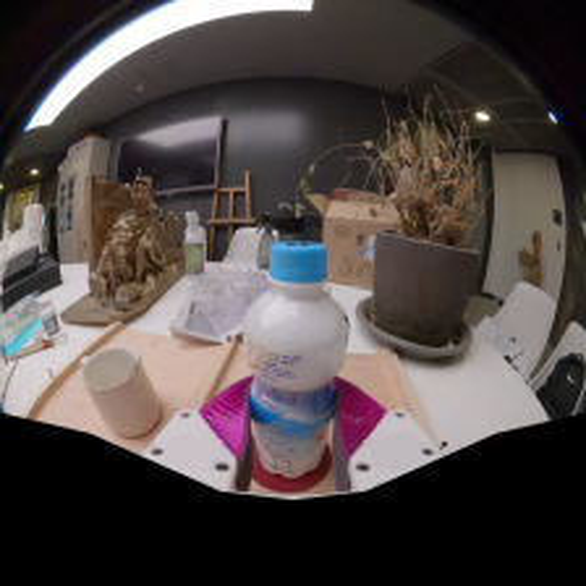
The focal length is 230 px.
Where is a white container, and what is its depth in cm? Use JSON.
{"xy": [296, 336], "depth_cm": 9.5}
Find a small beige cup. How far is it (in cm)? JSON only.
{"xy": [129, 406], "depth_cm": 16.4}
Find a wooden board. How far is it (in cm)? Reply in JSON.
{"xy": [179, 370], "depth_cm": 30.6}
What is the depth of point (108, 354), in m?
0.20
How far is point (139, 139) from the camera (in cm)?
182.4
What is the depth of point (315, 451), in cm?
13.4
